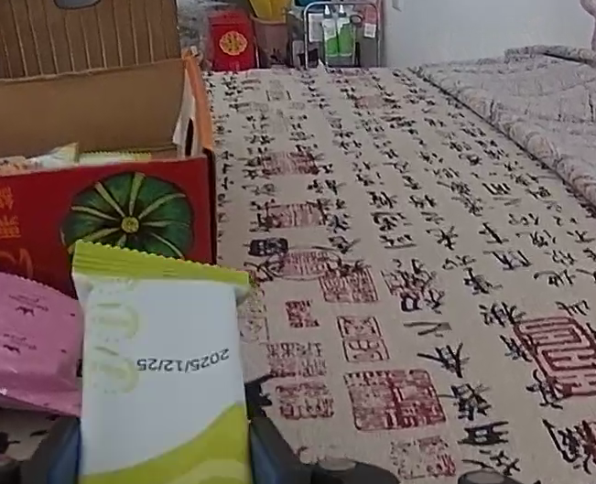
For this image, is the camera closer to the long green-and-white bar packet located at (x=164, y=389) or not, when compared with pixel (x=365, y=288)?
yes
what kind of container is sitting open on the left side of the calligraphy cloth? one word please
box
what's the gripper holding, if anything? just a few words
a green and white packet
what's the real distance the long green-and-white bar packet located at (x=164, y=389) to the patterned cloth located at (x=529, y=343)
about 0.195 m
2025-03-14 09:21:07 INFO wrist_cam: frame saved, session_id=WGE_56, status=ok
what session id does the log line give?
WGE_56
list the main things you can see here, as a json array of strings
["green and white packet", "pink packet", "open cardboard box", "cloth with calligraphy and red stamps", "patterned quilt", "green bottles"]
